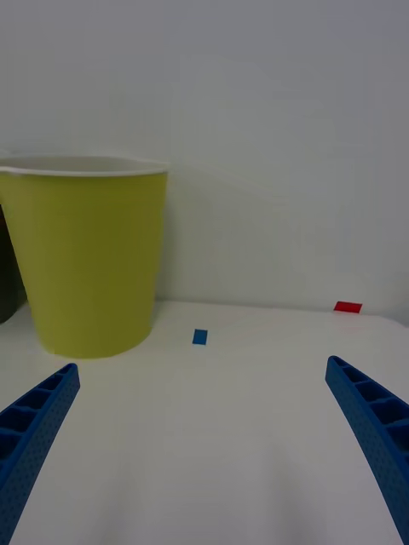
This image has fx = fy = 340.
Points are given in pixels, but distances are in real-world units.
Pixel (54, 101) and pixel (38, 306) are 28.7 centimetres apart.
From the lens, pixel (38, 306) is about 40.0 centimetres away.
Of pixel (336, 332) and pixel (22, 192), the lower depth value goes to pixel (22, 192).
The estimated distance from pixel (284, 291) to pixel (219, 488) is 34.8 centimetres.
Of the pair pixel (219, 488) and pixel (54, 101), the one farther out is pixel (54, 101).
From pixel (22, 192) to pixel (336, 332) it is 46.0 centimetres.
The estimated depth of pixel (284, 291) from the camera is 56.4 centimetres.
